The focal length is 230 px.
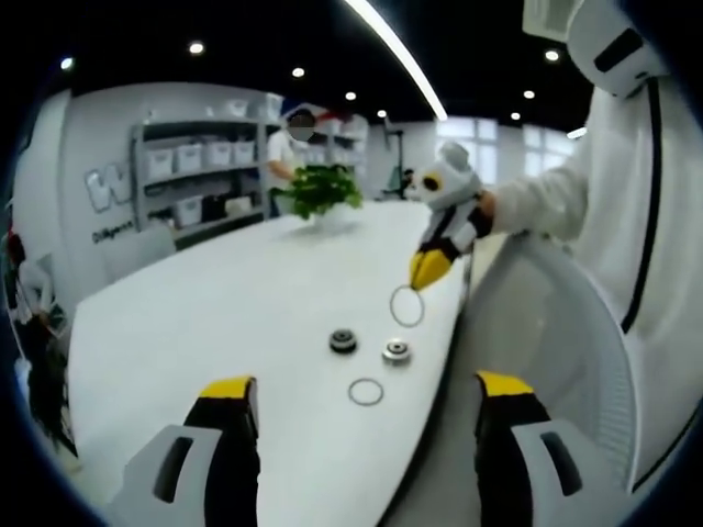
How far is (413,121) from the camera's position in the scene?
4586 millimetres

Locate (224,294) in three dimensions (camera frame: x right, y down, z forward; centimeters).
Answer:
(-33.6, 6.1, 50.9)

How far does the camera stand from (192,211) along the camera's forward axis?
74.64 inches

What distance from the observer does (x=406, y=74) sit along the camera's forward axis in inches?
115.17

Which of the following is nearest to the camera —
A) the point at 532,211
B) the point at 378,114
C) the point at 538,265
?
the point at 538,265

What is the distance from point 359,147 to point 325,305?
15.230 feet

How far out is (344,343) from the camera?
13.10 inches

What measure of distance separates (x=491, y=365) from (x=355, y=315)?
0.842 ft

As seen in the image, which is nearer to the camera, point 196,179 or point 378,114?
point 196,179

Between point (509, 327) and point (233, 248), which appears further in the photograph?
point (233, 248)

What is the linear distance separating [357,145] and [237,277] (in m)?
4.482

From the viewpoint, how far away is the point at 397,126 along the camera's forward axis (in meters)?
4.809

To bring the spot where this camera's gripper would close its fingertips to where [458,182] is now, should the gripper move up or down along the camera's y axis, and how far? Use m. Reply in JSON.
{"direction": "up", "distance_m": 0.163}

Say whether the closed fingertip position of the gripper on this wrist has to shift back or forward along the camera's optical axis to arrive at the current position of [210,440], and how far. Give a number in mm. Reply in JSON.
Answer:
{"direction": "back", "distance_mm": 66}

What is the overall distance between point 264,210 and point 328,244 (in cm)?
194.0

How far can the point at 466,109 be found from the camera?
3.899 m

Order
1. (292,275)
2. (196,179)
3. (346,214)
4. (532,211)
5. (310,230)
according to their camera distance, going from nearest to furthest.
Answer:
(532,211) → (292,275) → (310,230) → (346,214) → (196,179)

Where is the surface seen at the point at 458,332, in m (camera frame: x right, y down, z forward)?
(0.182, 0.115, 0.396)

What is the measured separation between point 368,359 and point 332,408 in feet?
0.325

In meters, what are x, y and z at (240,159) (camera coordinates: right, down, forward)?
(-1.268, -1.167, 2.036)

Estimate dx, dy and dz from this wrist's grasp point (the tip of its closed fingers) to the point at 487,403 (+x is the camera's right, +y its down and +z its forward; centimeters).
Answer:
(4.6, -0.6, -4.5)

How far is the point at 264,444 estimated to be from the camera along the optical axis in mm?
190

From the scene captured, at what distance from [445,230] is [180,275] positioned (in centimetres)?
80.9

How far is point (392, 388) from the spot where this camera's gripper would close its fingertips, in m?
0.187

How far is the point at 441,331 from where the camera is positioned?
1.232ft

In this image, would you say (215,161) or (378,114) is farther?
(378,114)

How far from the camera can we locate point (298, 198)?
0.953 m
